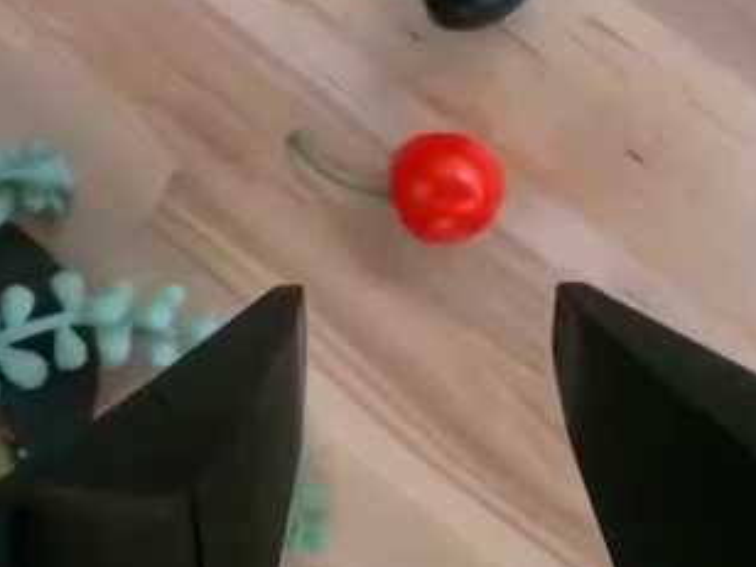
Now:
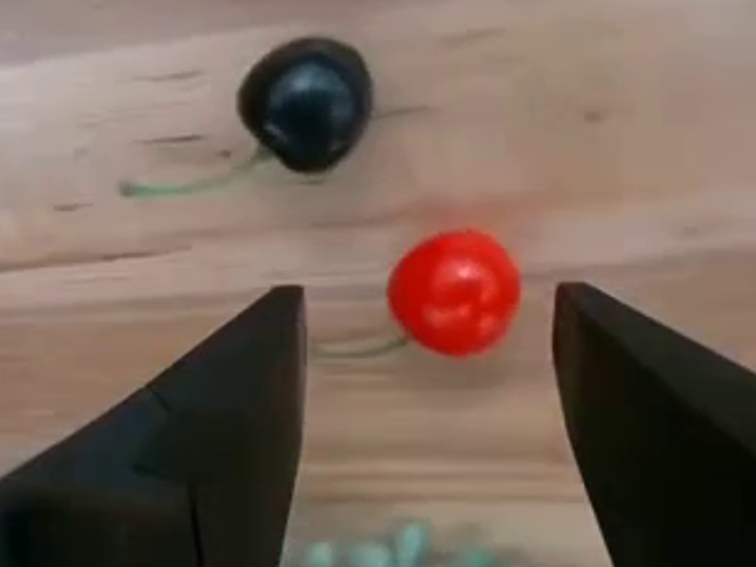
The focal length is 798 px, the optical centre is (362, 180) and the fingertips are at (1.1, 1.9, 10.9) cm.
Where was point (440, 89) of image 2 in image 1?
[556, 47]
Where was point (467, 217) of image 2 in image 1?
[493, 148]
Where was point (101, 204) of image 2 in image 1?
out of view
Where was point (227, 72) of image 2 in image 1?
out of view
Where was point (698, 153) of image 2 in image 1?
[677, 242]
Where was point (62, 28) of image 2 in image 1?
out of view
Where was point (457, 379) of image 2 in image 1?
[373, 252]
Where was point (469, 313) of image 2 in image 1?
[442, 207]
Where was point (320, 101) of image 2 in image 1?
out of view
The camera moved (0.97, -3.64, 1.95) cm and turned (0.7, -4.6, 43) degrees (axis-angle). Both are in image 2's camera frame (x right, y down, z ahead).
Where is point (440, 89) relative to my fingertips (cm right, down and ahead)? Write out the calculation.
Same point in image 1: (556, 47)
Lens distortion: small
Without the rotation = (556, 47) rotated by (-0.7, 4.6, -43) degrees = (476, -67)
Disparity in y = -67 - 89 = -156 px
Pixels from centre = -67 - 180 = -247 px
Depth = (focal length × move down - pixels from centre × move ahead) / disparity = (798 × (-3.64) - (-247) × 1.95) / (-156) = (-2904.72 - (-481.65)) / (-156) = -2423.07 / (-156) = 15.5 cm
Right of the camera = (x - centre x) × depth / focal length = (440 - 362) × 15.5 / 798 = 1.5 cm
Down from the camera = (y - centre y) × depth / focal length = (89 - 180) × 15.5 / 798 = -1.8 cm
From the fingertips = (right, down, depth) - fingertips = (1.5, -1.8, 15.5) - (1.1, 1.9, 10.9) = (0.4, -3.7, 4.6) cm
Is that point where the fingertips would close? no
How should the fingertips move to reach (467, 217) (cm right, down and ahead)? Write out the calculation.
Same point in image 1: (493, 148)
Lens distortion: small
Without the rotation = (493, 148) rotated by (-0.7, 4.6, -43) degrees = (499, 52)
Disparity in y = 52 - 217 = -165 px
Pixels from centre = 52 - 180 = -128 px
Depth = (focal length × move down - pixels from centre × move ahead) / disparity = (798 × (-3.64) - (-128) × 1.95) / (-165) = (-2904.72 - (-249.6)) / (-165) = -2655.12 / (-165) = 16.1 cm
Right of the camera = (x - centre x) × depth / focal length = (467 - 362) × 16.1 / 798 = 2.1 cm
Down from the camera = (y - centre y) × depth / focal length = (217 - 180) × 16.1 / 798 = 0.7 cm
From the fingertips = (right, down, depth) - fingertips = (2.1, 0.7, 16.1) - (1.1, 1.9, 10.9) = (1.0, -1.2, 5.2) cm
Is that point where the fingertips would close? no
